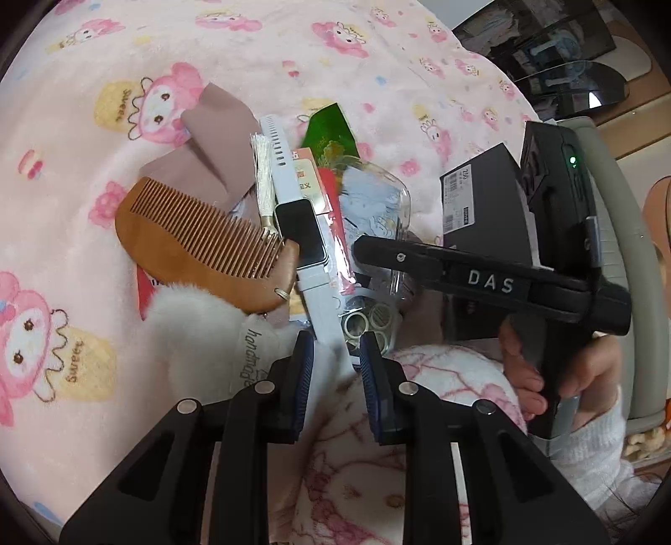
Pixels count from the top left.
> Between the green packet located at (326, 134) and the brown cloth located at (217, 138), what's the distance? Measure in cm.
Around 9.6 cm, point to point.
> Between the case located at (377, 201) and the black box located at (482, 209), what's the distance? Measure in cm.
Around 14.8 cm, point to point.
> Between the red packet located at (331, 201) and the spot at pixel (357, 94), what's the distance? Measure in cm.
Around 18.1 cm, point to point.
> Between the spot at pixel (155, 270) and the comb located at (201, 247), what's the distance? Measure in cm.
Around 3.0 cm, point to point.
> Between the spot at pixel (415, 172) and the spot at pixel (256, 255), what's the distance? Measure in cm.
Around 22.1 cm, point to point.
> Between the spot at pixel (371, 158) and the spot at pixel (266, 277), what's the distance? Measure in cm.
Around 17.3 cm, point to point.
